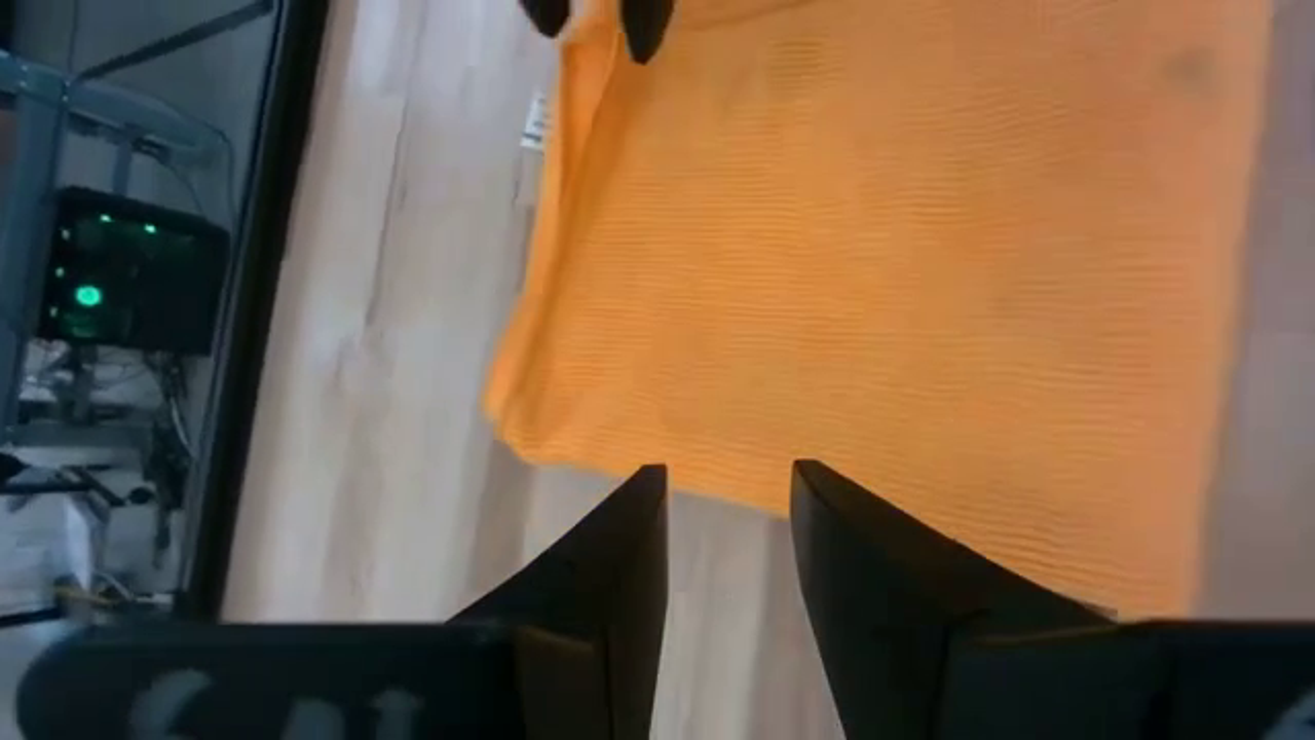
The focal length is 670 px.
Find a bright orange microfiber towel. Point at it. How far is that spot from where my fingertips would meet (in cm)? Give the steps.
Where the fingertips would meet: pixel (725, 493), depth ≈ 11.0 cm
Bright orange microfiber towel: pixel (892, 208), depth ≈ 17.1 cm
Ahead = object depth - fingertip depth = 17.1 - 11.0 = 6.1 cm
Right of the fingertips ≈ 4.9 cm
Down from the fingertips ≈ -6.2 cm
Straight-line distance = √(ahead² + right² + down²) = √(6.1² + 4.9² + (-6.2)²) = 10.0 cm
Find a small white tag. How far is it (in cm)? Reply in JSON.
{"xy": [537, 122], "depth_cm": 25.9}
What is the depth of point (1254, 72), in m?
0.133
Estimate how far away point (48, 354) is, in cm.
233.2
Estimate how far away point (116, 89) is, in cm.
240.2
